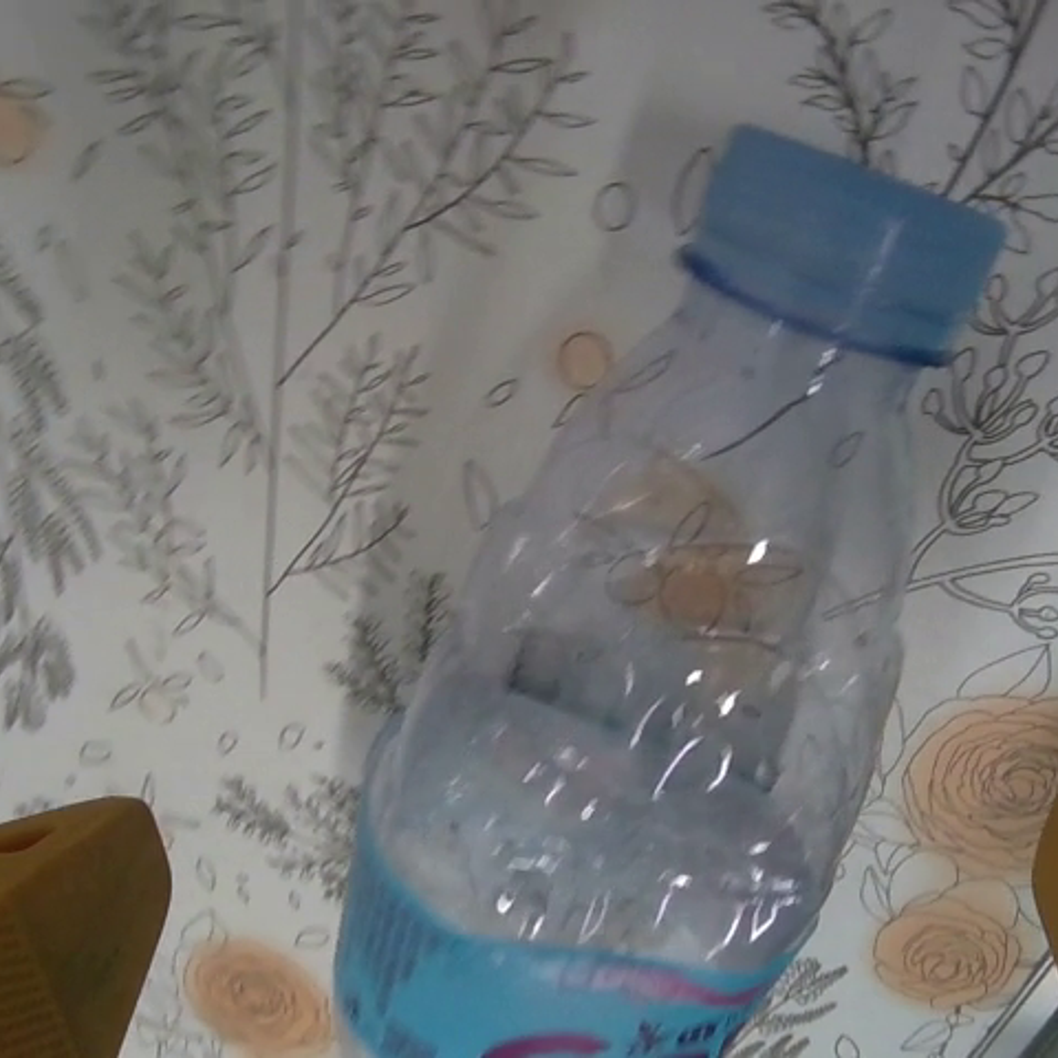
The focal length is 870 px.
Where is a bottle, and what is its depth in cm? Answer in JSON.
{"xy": [642, 662], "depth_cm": 12.4}
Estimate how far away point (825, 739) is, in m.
0.132
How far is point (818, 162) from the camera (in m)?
0.084
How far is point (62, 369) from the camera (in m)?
0.149
